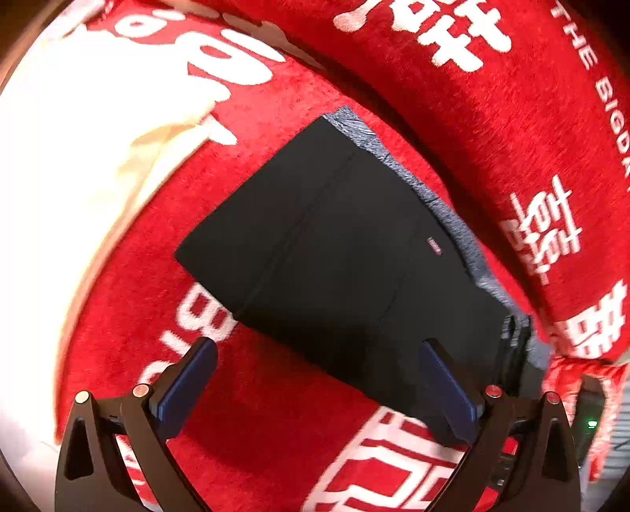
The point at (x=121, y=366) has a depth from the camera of 0.093m.
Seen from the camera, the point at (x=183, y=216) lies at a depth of 0.123m.
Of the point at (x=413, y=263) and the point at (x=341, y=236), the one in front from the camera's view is the point at (x=341, y=236).
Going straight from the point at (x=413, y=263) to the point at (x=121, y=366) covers 0.207m.
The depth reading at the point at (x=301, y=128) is 0.179m.
